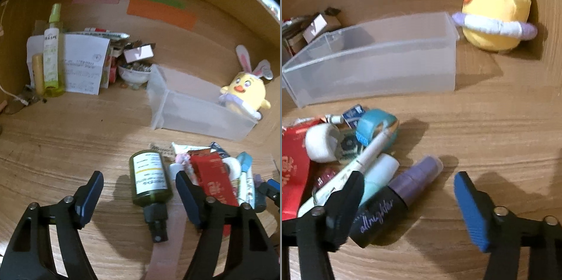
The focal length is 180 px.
- Please tell me the depth of the red packet located at (x=287, y=170) as seen from the camera.
(a) 28.9 cm (b) 15.2 cm
- b
- How far back from the lens is the blue tape dispenser located at (x=373, y=128)?
(a) 29.3 cm (b) 8.1 cm (c) 15.4 cm
- c
- What is the depth value of the white tape roll located at (x=321, y=145)?
(a) 9.2 cm (b) 24.1 cm (c) 14.9 cm (d) 5.7 cm
- c
- If I drew a straight line from the yellow chick plush located at (x=497, y=11) to the red packet located at (x=287, y=170), how long would it be?
(a) 115.3 cm (b) 19.3 cm (c) 35.0 cm (d) 63.5 cm
- c
- Find how much deeper the yellow chick plush located at (x=497, y=11) is than the surface at (x=289, y=195) in this image.
(a) 7.8 cm (b) 4.5 cm
- a
- How far is the surface at (x=366, y=216) from where the picture was taken?
(a) 10.9 cm (b) 73.8 cm (c) 39.0 cm (d) 20.6 cm
- a
- Compared with the surface at (x=516, y=212), is the surface at (x=497, y=180) closer to the camera?
(a) No (b) Yes
- a
